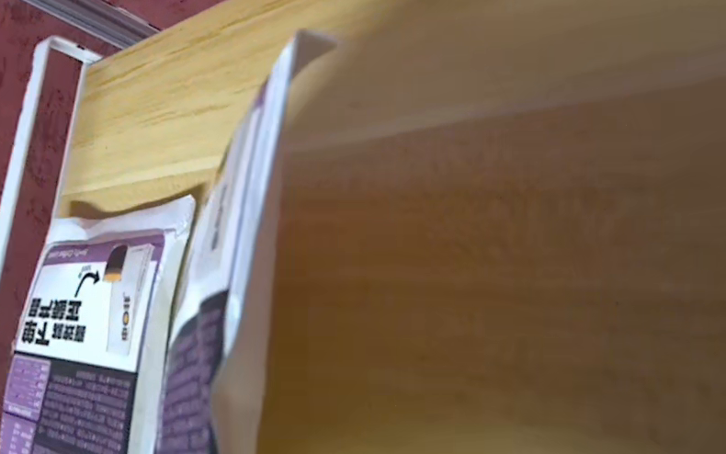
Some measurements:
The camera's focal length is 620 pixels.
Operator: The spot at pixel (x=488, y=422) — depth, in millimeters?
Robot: 129 millimeters
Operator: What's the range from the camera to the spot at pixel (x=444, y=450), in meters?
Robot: 0.133 meters
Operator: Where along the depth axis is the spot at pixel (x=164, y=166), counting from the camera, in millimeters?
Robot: 210 millimeters
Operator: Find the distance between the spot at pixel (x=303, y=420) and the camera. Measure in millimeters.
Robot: 153 millimeters
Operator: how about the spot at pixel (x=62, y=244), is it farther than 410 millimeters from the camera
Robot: no
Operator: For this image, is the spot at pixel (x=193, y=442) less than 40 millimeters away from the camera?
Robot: no
